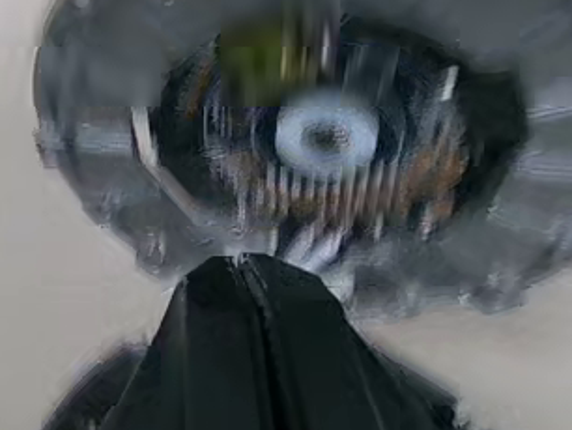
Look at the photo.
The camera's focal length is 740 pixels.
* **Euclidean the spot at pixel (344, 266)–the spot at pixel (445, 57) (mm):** 49
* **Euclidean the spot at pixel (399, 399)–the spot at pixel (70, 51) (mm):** 70
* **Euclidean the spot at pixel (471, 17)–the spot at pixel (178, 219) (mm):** 64
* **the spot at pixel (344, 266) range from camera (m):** 0.143
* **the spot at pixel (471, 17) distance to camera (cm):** 10.1
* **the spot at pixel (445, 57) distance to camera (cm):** 10.8
